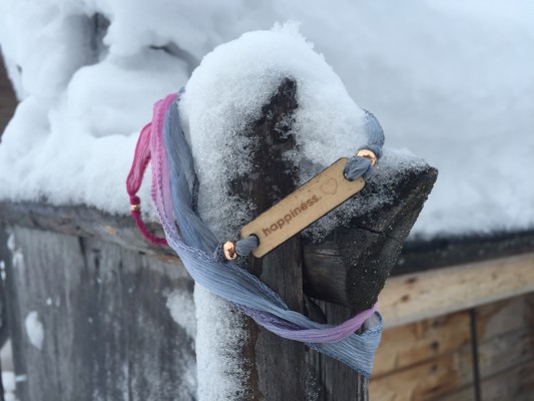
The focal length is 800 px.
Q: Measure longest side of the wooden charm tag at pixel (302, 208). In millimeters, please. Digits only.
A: 40
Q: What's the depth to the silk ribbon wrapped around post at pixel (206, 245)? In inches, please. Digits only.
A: 10.3
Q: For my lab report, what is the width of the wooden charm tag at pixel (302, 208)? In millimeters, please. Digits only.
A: 11
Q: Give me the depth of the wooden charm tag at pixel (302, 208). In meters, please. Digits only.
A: 0.246
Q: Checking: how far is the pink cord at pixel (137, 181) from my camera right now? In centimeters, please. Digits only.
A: 33.1
